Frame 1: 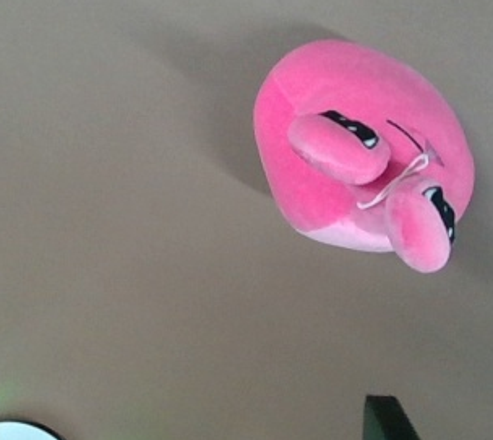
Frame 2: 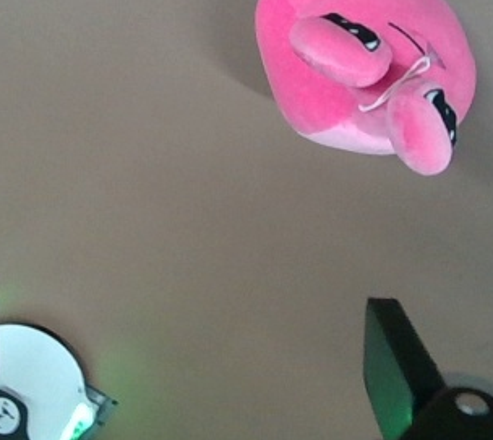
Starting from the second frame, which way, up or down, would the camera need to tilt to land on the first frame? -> Up
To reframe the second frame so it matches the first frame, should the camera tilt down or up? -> Up
